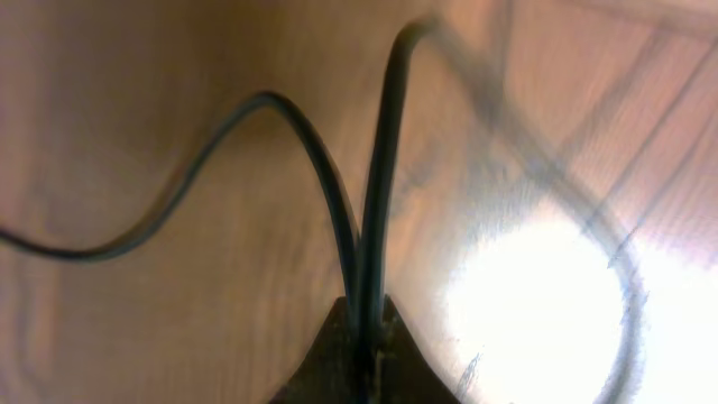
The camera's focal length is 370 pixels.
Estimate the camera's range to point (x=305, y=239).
Approximately 18.1 centimetres.
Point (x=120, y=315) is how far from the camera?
Looks like 20.7 centimetres.
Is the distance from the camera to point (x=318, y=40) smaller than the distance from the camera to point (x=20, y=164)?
yes
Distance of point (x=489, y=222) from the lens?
It's 16.7 centimetres away.
